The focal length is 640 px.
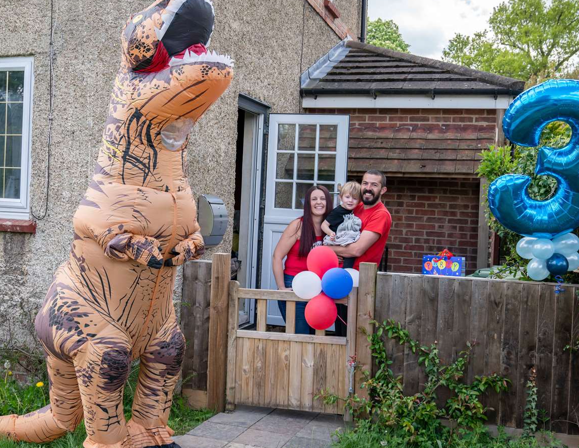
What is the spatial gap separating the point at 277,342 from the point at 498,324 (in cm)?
160

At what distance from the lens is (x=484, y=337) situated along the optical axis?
4.45m

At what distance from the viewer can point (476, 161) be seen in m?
8.34

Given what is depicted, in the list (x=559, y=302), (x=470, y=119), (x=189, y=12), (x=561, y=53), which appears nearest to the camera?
(x=189, y=12)

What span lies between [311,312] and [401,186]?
5136 mm

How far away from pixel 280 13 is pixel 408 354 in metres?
4.50

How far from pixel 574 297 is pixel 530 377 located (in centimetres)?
61

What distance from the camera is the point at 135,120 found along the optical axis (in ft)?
11.5

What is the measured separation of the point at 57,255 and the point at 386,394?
2.94 meters

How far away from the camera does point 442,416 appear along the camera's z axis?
4451mm

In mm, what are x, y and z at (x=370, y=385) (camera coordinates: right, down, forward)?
(568, 1130, 4474)

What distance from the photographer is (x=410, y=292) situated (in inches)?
180

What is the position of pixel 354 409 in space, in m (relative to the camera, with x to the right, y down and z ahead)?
(0.46, 1.32, 4.52)

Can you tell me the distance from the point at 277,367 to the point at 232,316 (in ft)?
1.71

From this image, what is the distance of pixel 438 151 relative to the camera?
8405mm

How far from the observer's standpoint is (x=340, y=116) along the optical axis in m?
7.02

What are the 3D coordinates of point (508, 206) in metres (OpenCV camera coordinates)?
(1.39, -0.11, 4.10)

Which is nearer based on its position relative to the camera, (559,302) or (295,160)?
(559,302)

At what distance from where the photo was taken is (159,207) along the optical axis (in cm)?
354

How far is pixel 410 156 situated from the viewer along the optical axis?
846 cm

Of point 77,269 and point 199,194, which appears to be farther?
point 199,194

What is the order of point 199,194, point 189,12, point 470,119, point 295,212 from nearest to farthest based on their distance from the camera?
point 189,12, point 199,194, point 295,212, point 470,119

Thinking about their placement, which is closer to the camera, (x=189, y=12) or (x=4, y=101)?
(x=189, y=12)
